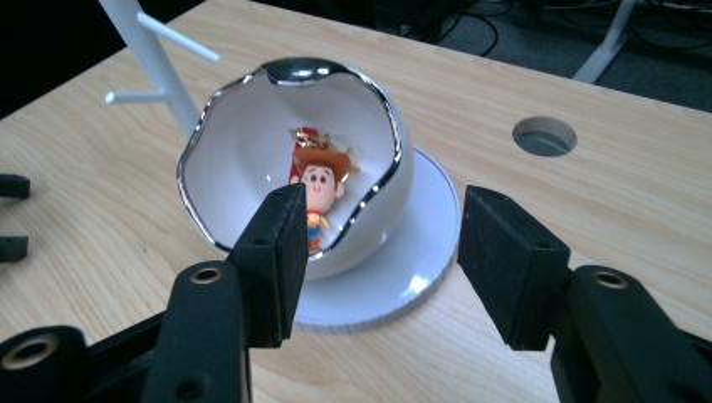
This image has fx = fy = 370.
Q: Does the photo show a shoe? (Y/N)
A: N.
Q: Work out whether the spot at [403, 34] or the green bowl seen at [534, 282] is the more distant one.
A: Not in the image.
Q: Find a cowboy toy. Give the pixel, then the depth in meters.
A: [316, 192], 0.24 meters
